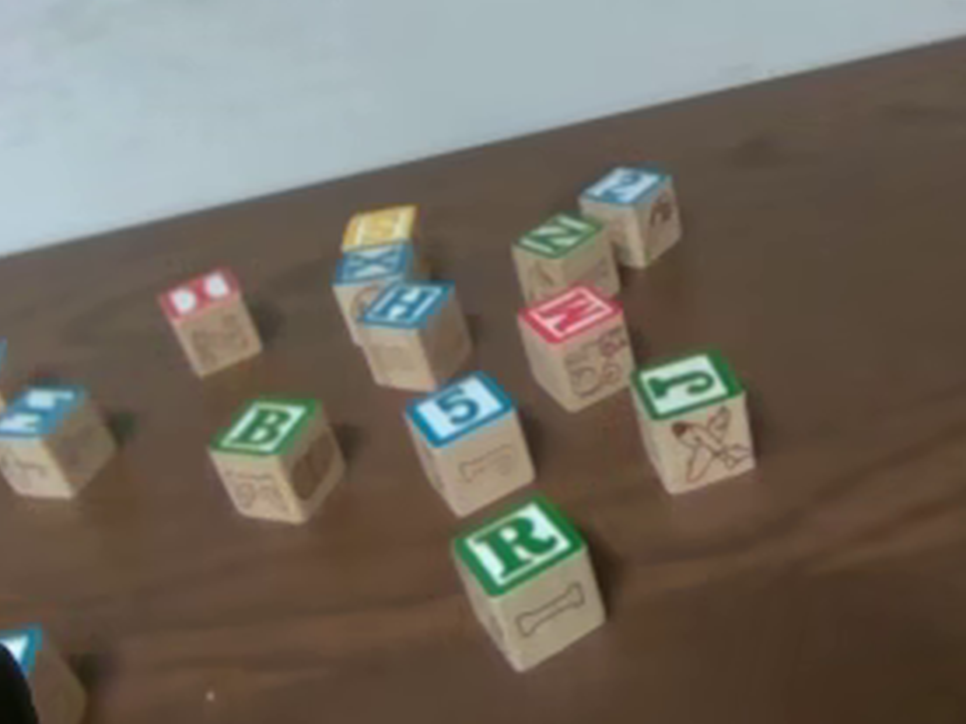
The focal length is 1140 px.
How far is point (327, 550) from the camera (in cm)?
37.3
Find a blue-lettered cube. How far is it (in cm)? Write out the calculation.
Position in the image: (467, 431)
Edge pixels: (423, 467), (517, 420)
Apparent size = sqrt((517 - 423)^2 + (467 - 420)^2) = 105 px
True size ≈ 3.3 cm
Distance = focal length * true size / apparent size = 1140 * 3.3 / 105 = 35.8 cm
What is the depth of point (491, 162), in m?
0.601
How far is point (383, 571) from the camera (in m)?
0.358
